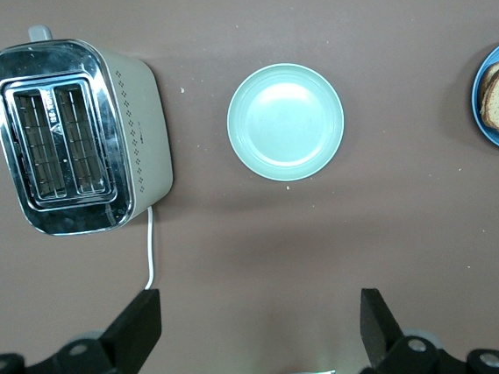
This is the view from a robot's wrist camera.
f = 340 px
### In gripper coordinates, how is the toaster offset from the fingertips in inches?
9.7 left / 2.6 up / 11.1 forward

